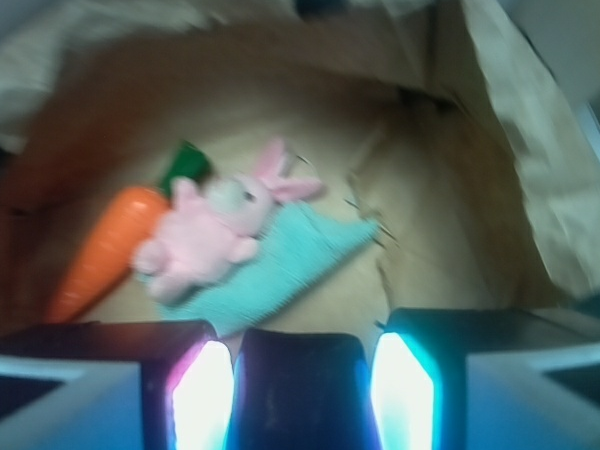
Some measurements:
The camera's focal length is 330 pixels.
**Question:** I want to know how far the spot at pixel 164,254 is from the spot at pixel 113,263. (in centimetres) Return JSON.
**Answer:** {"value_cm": 3.5}

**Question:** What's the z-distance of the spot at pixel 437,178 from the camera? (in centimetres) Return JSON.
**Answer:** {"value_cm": 19.4}

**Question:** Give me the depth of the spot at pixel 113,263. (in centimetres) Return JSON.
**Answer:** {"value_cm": 16.4}

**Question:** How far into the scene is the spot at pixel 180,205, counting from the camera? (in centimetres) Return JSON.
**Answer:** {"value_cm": 16.8}

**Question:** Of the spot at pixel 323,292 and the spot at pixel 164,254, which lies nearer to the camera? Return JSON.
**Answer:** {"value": "spot at pixel 164,254"}

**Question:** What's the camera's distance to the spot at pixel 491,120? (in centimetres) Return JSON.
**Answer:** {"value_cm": 9.7}

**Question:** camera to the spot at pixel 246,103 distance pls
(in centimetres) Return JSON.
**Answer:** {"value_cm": 18.8}

